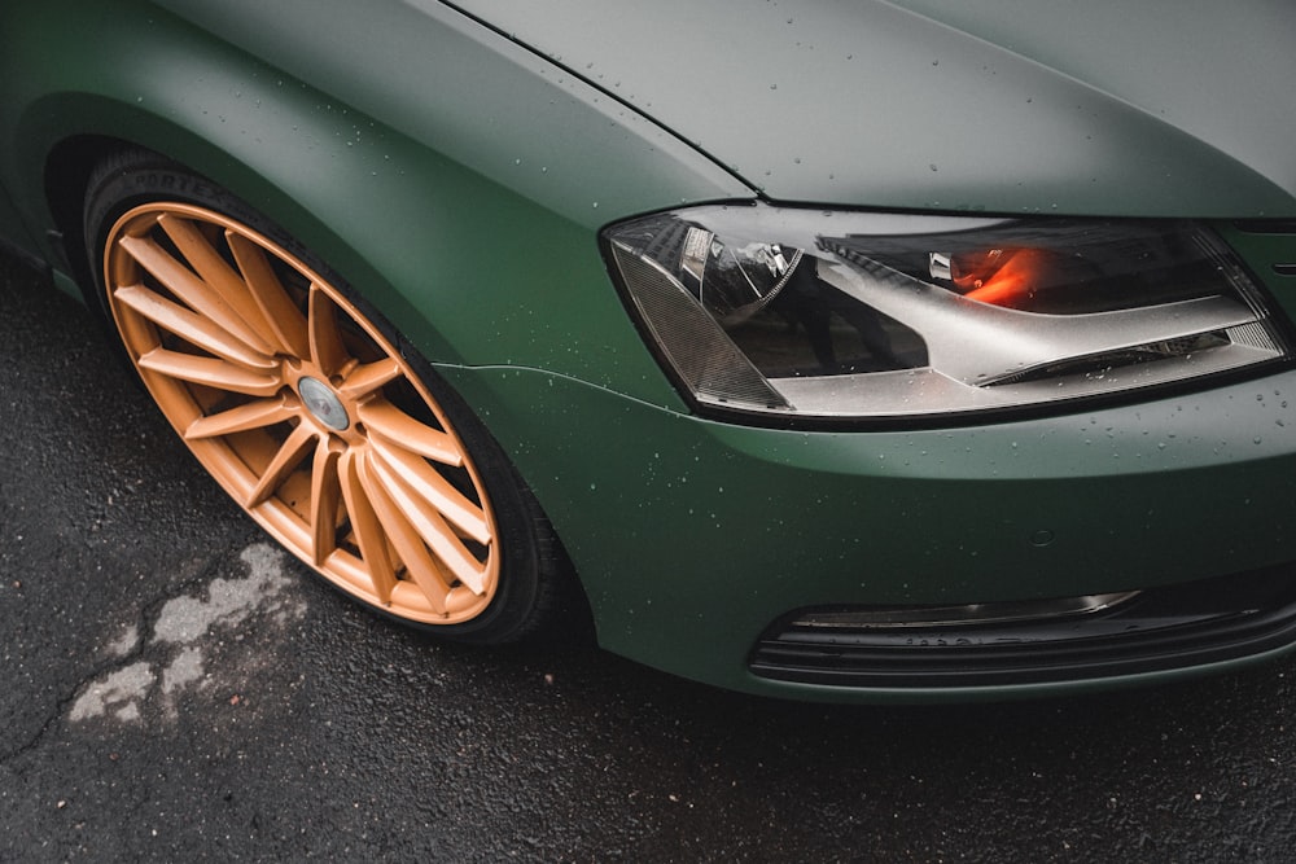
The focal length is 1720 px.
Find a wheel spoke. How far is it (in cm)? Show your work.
Pixel: (192, 327)
Edges: (117, 289), (274, 368)
Size in pixels = √((274 - 117)² + (368 - 289)²) = 176 px
True size ≈ 17.3 cm
Depth = focal length · true size / size in pixels = 1720 · 17.3 / 176 = 169.1 cm
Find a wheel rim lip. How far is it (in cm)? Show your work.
Pixel: (239, 465)
Edges: (122, 216), (460, 621)
Size in pixels = √((460 - 122)² + (621 - 216)²) = 528 px
True size ≈ 52.8 cm
Depth = focal length · true size / size in pixels = 1720 · 52.8 / 528 = 172.0 cm
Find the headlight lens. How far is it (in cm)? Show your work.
Pixel: (931, 310)
Edges: (630, 299), (1268, 315)
Size in pixels = √((1268 - 630)² + (315 - 299)²) = 638 px
True size ≈ 48.8 cm
Depth = focal length · true size / size in pixels = 1720 · 48.8 / 638 = 131.6 cm
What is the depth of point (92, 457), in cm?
194.2
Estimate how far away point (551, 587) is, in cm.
156.3
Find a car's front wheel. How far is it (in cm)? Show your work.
Pixel: (315, 409)
Edges: (93, 176), (529, 631)
Size in pixels = √((529 - 93)² + (631 - 176)²) = 630 px
True size ≈ 60.1 cm
Depth = focal length · true size / size in pixels = 1720 · 60.1 / 630 = 164.1 cm
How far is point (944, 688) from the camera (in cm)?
147.4
